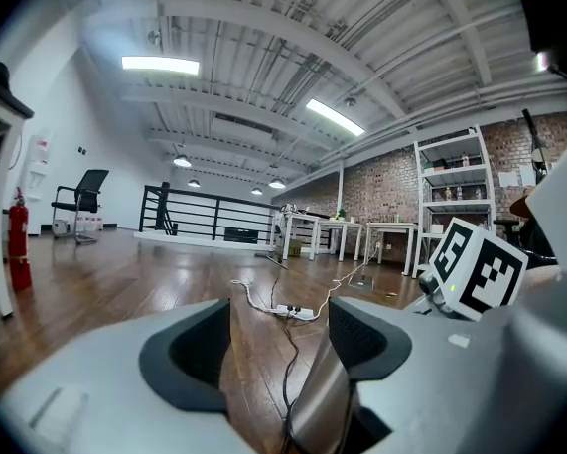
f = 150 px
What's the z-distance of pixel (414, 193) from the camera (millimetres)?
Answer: 2223 millimetres.
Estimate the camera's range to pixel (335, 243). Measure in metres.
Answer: 3.807 metres.
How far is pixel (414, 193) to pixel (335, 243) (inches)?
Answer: 85.9 inches.
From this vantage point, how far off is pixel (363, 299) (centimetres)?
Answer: 100.1 centimetres.
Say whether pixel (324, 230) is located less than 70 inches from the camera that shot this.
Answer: No.
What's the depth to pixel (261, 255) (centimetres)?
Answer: 237.9 centimetres.
